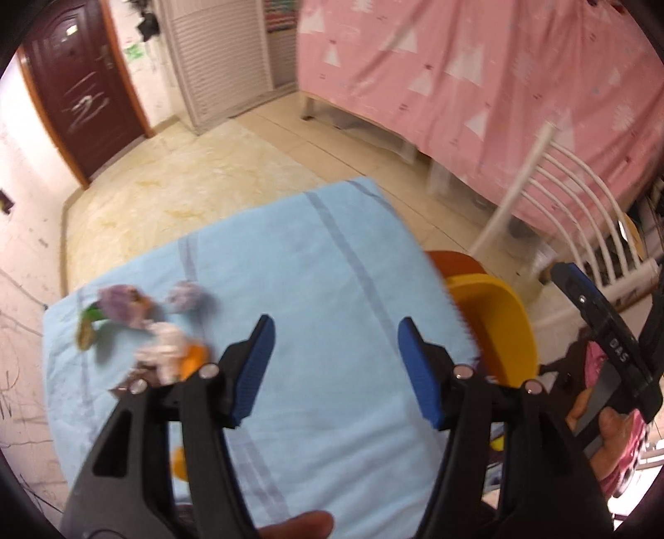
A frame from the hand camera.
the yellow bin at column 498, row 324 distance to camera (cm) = 41.5
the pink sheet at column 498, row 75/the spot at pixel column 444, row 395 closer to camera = spot at pixel column 444, row 395
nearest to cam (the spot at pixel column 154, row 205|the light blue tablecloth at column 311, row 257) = light blue tablecloth at column 311, row 257
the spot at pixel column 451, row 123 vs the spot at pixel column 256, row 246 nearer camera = spot at pixel column 256, row 246
